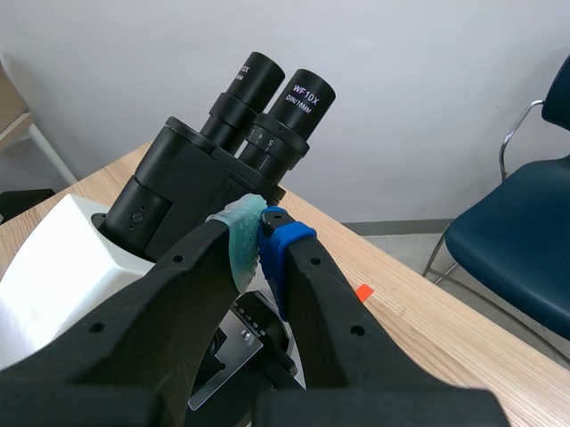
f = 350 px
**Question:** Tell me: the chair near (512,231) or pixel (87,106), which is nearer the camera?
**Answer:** The chair near (512,231)

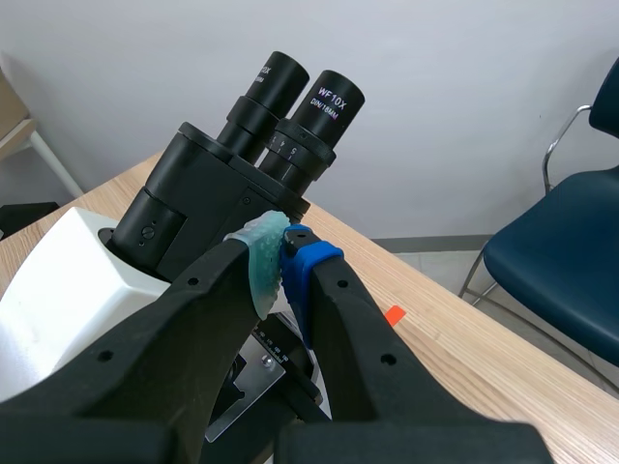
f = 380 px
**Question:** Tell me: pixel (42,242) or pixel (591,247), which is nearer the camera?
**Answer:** Pixel (42,242)

